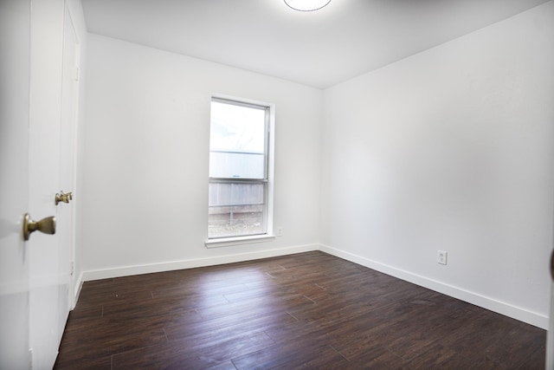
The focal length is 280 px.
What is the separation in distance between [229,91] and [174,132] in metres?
0.88

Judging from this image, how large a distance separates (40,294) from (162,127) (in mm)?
2237

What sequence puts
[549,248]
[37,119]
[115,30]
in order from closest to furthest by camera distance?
1. [37,119]
2. [549,248]
3. [115,30]

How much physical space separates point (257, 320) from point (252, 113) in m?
2.66

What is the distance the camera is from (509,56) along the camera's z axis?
2.31 meters

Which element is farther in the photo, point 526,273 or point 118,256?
point 118,256

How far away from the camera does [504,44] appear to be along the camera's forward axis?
2.34 meters

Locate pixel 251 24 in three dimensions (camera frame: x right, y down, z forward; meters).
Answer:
(-0.23, -1.45, 2.54)

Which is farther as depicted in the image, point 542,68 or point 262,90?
point 262,90

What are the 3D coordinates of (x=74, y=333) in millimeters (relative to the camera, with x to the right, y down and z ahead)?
(-1359, 991, 1873)

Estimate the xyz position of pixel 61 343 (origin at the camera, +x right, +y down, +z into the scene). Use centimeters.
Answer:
(-135, 99, 176)

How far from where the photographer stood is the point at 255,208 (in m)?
3.93

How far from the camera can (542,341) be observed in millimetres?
1902

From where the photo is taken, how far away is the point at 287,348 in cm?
176

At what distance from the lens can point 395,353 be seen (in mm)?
1735

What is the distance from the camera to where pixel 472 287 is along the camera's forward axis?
2521mm

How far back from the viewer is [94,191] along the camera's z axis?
9.21ft

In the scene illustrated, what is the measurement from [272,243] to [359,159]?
1.64 metres

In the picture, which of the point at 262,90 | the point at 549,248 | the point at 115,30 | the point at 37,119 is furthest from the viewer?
the point at 262,90

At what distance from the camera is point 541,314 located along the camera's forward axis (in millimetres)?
2109

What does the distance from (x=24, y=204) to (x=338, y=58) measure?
10.4 ft

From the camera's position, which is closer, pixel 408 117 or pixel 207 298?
pixel 207 298

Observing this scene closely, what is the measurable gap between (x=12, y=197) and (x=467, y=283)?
316cm
